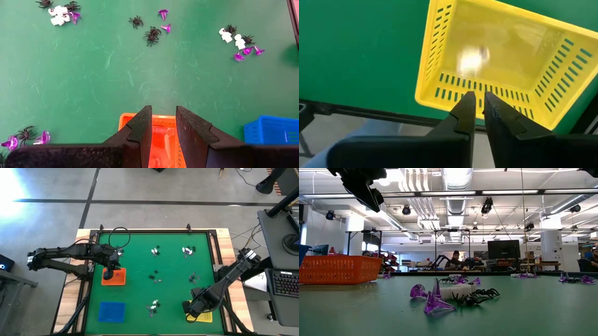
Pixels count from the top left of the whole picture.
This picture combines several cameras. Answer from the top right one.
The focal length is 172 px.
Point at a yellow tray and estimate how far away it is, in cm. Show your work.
Location: (573, 84)
Opposite edges: (423, 42), (584, 90)
Apparent size = sqrt((584 - 423)^2 + (90 - 42)^2) = 168 px
Physical size ≈ 15.6 cm
Depth = focal length * physical size / apparent size = 172 * 15.6 / 168 = 16.0 cm
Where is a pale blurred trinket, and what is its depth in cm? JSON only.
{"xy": [472, 60], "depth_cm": 20.8}
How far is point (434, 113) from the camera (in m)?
0.26
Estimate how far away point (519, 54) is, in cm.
20.1
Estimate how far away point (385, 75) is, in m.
0.22
